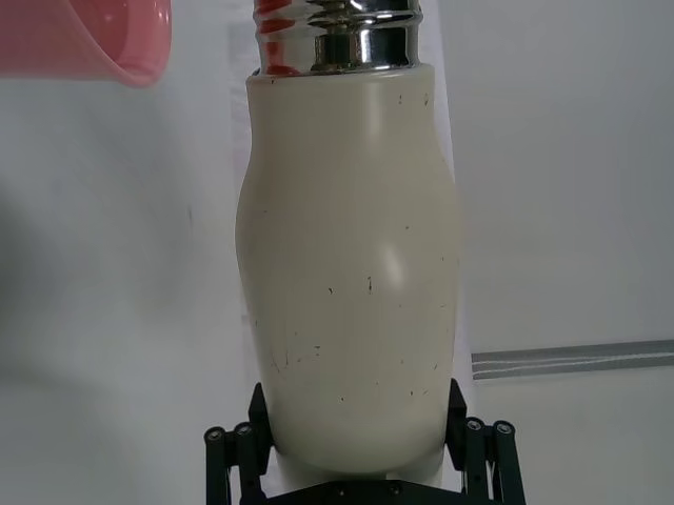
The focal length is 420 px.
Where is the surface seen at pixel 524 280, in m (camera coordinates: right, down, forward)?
(0.332, 0.038, 0.742)

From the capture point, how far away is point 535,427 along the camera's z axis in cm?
74.6

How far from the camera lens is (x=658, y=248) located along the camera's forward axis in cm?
73.6

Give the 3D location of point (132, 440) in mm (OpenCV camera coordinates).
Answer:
(-122, 106, 240)

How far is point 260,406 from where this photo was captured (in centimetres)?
15.5

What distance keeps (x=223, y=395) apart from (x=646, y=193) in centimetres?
77.5

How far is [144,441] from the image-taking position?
25.8 centimetres

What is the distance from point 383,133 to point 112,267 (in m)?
0.20

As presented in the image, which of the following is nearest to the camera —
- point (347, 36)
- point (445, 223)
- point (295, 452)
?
point (347, 36)

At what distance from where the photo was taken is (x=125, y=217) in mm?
258

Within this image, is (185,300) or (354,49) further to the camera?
(185,300)

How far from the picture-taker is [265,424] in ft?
0.50

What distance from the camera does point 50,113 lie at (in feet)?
0.64

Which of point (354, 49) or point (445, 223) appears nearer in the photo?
point (354, 49)

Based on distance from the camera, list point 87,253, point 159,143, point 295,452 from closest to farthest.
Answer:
point 295,452 < point 87,253 < point 159,143

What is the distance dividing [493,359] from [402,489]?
2.233 feet

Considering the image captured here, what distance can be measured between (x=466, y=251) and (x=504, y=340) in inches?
6.92

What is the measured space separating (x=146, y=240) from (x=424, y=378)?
0.22 metres

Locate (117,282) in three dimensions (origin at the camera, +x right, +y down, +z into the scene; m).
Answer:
(-0.131, 0.014, 0.243)

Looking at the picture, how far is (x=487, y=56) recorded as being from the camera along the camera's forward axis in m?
0.73

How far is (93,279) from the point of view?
0.721ft

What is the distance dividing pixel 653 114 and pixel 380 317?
0.86 metres
